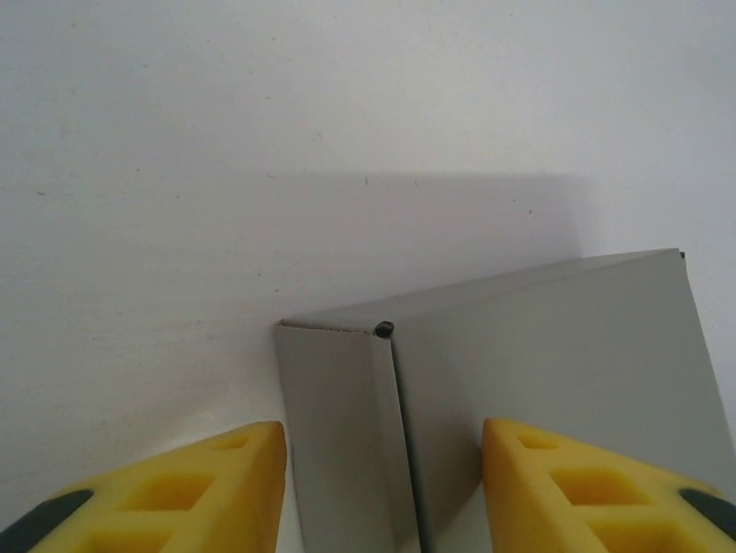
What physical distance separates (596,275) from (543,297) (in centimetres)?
2.7

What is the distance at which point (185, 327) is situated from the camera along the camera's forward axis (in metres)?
0.101

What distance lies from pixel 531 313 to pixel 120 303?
9.1cm

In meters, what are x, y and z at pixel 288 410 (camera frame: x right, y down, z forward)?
(-0.019, 0.033, 0.110)

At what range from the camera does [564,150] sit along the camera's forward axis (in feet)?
0.635

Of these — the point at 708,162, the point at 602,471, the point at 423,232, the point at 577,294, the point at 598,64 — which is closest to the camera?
the point at 602,471

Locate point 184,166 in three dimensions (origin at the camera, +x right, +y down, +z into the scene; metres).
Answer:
(-0.042, -0.025, 0.101)

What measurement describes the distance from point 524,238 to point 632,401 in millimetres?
70

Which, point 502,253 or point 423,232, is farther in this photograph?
point 502,253

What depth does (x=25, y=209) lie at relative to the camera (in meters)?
0.084

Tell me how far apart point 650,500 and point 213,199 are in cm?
9.9

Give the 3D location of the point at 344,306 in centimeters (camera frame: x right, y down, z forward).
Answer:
(-0.7, 0.8, 12.5)

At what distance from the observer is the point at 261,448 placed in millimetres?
78

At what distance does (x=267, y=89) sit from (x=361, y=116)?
0.029 m

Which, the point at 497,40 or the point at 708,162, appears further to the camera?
the point at 708,162

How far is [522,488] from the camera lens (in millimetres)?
66

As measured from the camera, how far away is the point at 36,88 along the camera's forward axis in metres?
0.086

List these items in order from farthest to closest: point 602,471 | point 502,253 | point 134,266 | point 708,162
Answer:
point 708,162, point 502,253, point 134,266, point 602,471

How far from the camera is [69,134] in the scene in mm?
89

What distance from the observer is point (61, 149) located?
8.8cm

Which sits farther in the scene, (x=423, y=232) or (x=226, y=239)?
(x=423, y=232)

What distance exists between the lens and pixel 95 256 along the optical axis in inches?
3.57

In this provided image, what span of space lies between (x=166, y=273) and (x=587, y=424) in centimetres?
10.7
